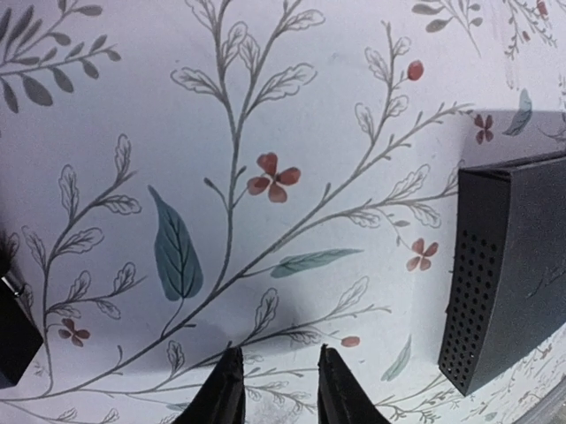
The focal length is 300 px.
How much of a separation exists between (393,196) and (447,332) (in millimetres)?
75

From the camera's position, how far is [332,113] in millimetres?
82

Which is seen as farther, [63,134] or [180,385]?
[180,385]

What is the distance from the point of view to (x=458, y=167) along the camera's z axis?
0.096 meters

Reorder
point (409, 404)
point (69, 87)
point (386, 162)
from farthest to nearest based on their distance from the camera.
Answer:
point (409, 404) → point (386, 162) → point (69, 87)

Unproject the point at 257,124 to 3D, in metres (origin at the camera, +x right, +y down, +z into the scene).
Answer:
(-0.006, -0.022, 0.079)

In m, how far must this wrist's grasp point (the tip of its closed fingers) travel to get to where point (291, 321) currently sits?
0.014

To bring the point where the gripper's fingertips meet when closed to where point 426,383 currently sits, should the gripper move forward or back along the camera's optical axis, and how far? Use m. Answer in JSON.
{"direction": "forward", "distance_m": 0.033}

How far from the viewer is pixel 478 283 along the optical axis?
0.093 m

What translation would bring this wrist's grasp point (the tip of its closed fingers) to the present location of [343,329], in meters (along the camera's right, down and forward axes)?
(0.023, -0.007, 0.009)

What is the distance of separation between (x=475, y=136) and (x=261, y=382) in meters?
0.123

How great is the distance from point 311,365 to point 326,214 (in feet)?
0.199

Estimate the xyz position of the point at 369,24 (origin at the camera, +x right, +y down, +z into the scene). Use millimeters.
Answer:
(27, -56, 77)

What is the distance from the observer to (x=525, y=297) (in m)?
0.091

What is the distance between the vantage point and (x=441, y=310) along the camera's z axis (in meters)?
0.113

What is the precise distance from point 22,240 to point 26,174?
2.2 centimetres

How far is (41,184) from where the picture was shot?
70 millimetres

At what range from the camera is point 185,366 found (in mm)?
94

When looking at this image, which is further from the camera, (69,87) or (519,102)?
(519,102)

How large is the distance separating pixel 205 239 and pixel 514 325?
0.418 ft

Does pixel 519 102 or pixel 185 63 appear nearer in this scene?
pixel 185 63

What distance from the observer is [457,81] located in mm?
88

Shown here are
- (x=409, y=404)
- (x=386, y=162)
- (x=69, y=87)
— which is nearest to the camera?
(x=69, y=87)

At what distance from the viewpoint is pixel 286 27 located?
0.241ft

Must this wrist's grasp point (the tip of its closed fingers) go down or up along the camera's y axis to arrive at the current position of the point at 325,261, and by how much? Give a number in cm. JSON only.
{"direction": "up", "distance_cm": 3.5}

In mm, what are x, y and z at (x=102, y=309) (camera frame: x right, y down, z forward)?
(-58, 33, 83)

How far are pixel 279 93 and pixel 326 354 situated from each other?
79 millimetres
